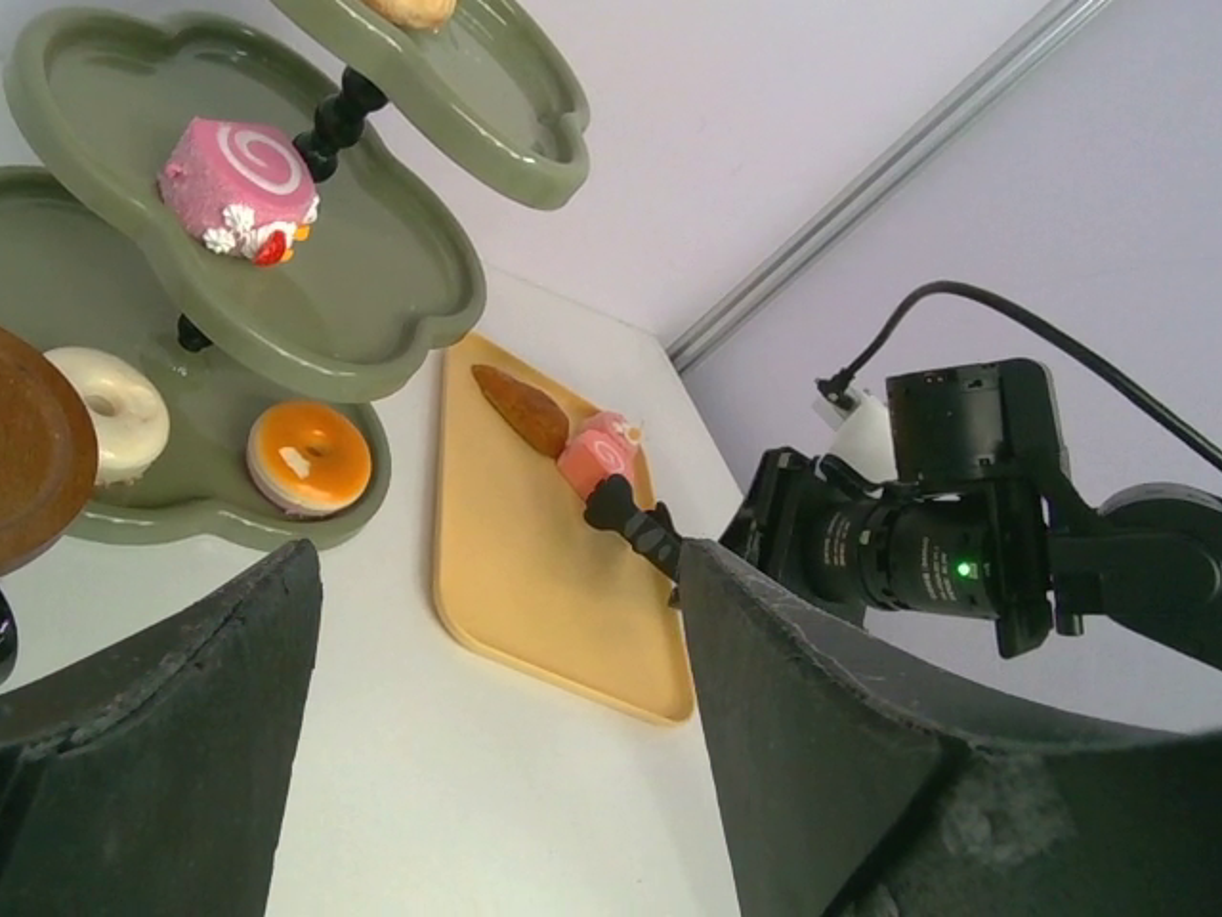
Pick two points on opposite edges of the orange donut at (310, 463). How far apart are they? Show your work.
Actual size ≈ 7.0 cm
Edge pixels: (247, 459), (371, 459)
Apparent size = 371 − 247 = 124 px
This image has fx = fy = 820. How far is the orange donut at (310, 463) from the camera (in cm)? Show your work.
Depth = focal length × actual size ÷ apparent size = 820 × 7.0 ÷ 124 = 46.3 cm
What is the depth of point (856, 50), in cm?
75.1
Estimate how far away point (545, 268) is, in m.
0.855
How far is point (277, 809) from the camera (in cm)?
12.0
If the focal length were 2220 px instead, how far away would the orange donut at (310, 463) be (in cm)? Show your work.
Depth = focal length × actual size ÷ apparent size = 2220 × 7.0 ÷ 124 = 125.3 cm
